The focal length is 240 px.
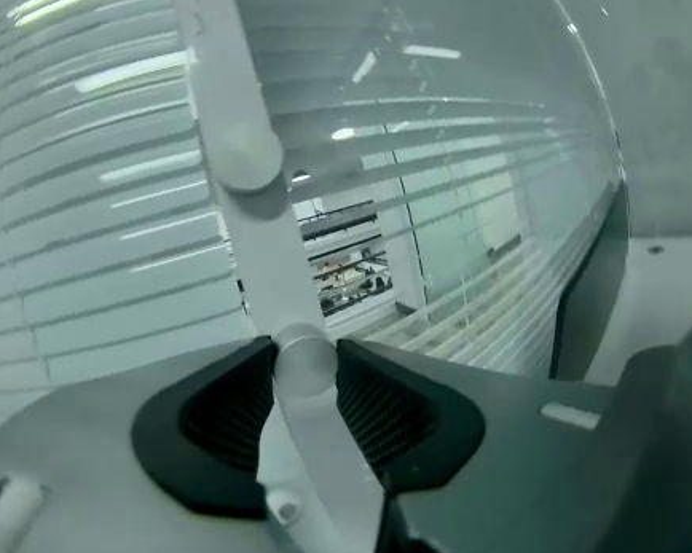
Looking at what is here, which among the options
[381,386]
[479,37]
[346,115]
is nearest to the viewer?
[381,386]

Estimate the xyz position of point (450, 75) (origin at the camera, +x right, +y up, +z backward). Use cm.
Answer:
(10.7, 18.0, -17.3)

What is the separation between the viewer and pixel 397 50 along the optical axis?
0.474ft

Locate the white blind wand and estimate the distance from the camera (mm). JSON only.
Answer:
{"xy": [228, 58], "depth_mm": 78}

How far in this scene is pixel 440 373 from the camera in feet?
0.238

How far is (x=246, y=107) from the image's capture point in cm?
8.7

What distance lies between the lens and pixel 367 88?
5.57 inches

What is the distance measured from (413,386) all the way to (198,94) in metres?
0.141

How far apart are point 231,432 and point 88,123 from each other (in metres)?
0.174

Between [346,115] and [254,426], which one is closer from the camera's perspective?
[254,426]

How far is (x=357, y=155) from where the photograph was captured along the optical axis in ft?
0.488

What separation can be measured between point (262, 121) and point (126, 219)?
92 mm

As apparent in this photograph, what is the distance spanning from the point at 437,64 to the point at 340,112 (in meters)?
0.124

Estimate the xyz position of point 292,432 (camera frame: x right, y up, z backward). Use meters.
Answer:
(-0.027, -0.091, -0.130)

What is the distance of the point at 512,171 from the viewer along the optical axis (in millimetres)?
232

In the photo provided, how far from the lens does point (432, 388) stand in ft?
0.214

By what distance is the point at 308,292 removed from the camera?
0.118 meters

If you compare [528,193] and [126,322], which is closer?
[126,322]
